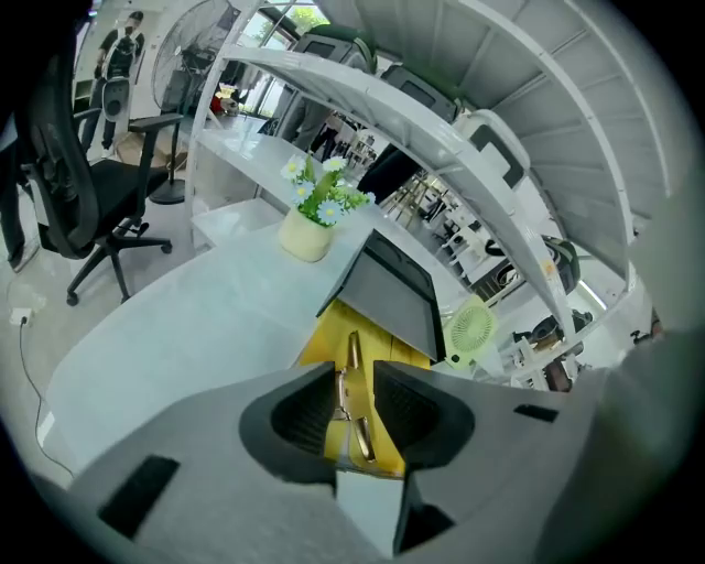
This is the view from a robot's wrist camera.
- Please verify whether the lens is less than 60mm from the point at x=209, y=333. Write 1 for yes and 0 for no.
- 0
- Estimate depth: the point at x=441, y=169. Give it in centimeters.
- 62.0cm
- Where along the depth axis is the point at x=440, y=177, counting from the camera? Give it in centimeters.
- 73.1cm
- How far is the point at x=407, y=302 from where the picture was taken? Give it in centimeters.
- 30.3cm
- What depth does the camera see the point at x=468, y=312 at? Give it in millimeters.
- 332mm
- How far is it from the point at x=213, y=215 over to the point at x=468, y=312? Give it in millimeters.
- 1309mm
